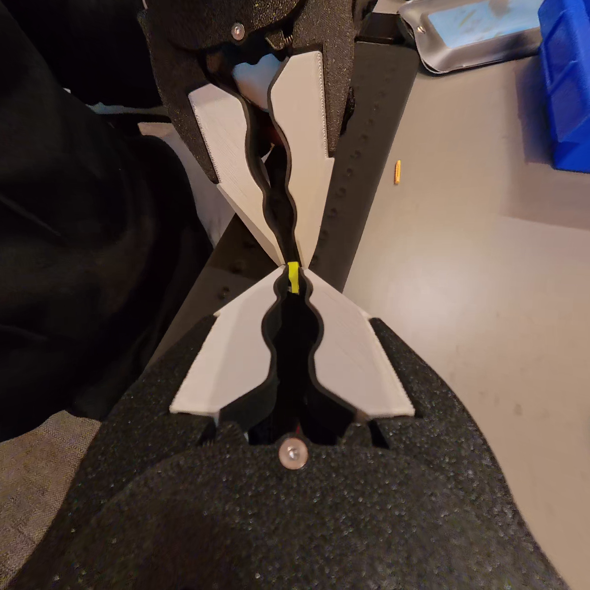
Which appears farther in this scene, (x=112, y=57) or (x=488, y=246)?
(x=112, y=57)

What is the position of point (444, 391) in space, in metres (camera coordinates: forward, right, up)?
(0.069, 0.042, -0.027)

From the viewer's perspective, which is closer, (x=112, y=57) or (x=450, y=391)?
(x=450, y=391)

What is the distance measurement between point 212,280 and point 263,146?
0.097m

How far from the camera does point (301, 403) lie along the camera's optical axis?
144 millimetres

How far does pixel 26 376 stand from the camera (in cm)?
18.8

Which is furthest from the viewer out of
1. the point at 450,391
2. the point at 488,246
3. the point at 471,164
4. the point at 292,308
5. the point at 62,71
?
the point at 62,71

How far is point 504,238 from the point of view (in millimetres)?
190

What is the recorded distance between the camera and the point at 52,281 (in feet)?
0.616

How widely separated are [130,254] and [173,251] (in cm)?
6.0

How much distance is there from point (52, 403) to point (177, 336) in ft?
0.596

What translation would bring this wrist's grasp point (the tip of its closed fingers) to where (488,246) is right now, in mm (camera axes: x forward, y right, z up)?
(36, 147, 22)

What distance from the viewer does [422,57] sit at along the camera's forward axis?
26.9cm

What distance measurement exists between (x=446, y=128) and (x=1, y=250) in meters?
0.377

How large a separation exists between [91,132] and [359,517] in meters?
0.346

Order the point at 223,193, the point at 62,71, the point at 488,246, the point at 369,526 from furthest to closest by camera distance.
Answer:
1. the point at 62,71
2. the point at 488,246
3. the point at 223,193
4. the point at 369,526

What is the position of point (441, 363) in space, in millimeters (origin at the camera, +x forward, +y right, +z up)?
(158, 93, -44)

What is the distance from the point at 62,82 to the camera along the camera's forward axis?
0.874 ft

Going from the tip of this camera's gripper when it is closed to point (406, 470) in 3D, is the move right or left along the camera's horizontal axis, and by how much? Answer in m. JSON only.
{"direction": "right", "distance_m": 0.022}

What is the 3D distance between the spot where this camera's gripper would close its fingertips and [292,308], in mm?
24

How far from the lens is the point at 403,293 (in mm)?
178

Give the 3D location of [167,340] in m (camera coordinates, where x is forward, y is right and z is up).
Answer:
(0.155, -0.080, -0.029)

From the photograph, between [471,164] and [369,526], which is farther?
[471,164]

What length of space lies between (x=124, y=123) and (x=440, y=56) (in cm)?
52.8

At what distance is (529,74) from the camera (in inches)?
10.42

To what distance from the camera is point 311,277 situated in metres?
0.122

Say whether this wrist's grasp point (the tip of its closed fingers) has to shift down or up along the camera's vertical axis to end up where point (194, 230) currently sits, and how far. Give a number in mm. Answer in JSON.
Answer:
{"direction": "up", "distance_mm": 74}
